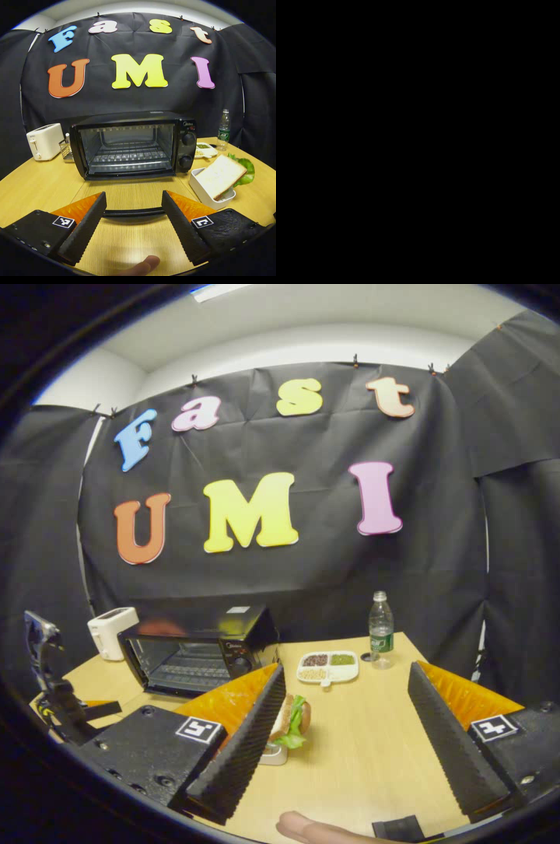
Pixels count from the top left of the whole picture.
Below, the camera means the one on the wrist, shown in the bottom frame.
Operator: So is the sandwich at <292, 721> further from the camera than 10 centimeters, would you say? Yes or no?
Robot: yes
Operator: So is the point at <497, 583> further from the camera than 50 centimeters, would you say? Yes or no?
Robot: yes
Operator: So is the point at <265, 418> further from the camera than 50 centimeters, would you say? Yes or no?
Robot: yes
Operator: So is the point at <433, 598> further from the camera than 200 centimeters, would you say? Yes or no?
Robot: no
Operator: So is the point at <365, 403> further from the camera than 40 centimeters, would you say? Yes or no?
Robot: yes
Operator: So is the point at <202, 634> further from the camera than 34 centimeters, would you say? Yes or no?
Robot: yes
